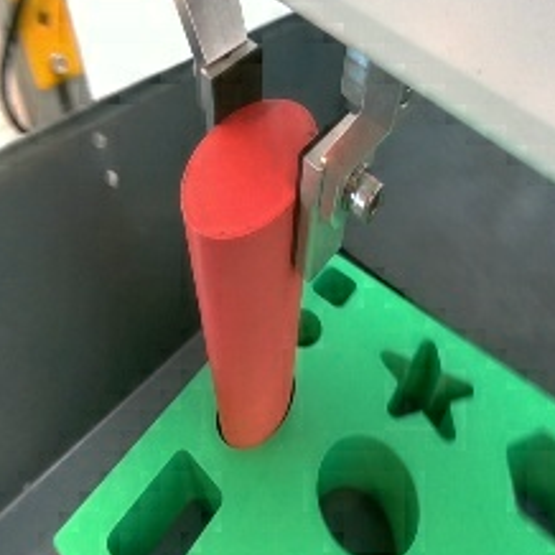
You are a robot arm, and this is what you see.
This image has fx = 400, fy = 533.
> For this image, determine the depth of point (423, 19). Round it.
7 cm.
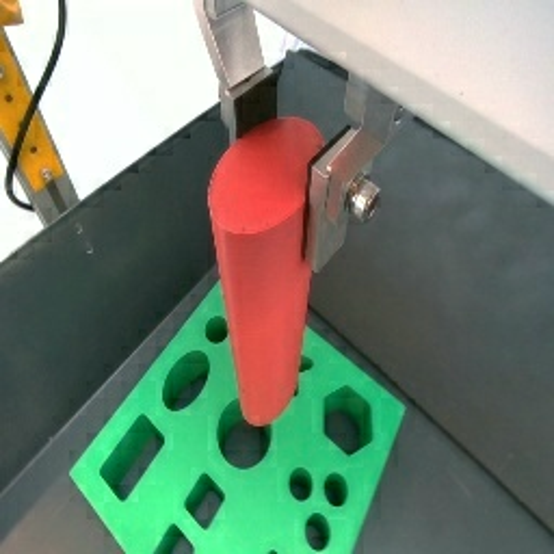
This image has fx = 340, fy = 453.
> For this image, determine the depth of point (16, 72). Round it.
28 cm.
